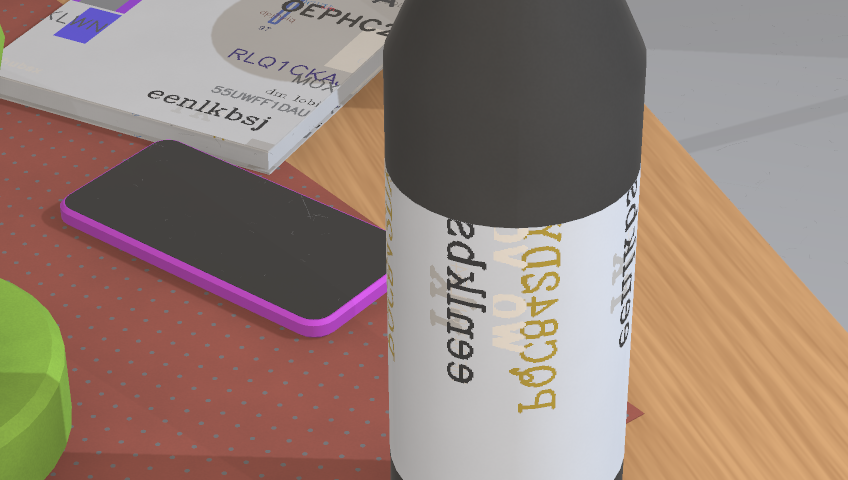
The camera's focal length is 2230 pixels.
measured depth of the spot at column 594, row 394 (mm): 677
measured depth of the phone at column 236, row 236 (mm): 881
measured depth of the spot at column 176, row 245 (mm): 876
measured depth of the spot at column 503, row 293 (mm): 644
